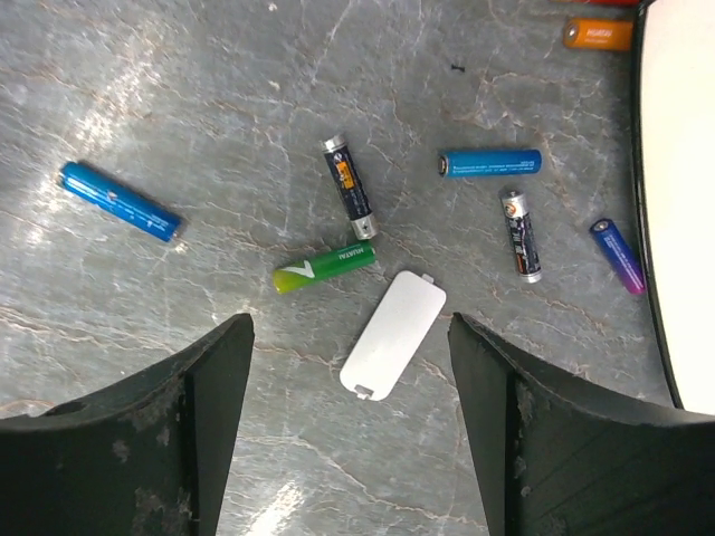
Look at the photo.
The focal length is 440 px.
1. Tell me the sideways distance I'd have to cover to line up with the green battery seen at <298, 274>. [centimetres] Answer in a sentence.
The left/right gap between the gripper fingers and the green battery seen at <298, 274> measures 2.0 cm to the left.
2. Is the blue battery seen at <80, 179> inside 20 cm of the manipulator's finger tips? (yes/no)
Yes
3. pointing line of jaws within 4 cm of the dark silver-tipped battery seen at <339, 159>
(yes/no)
Yes
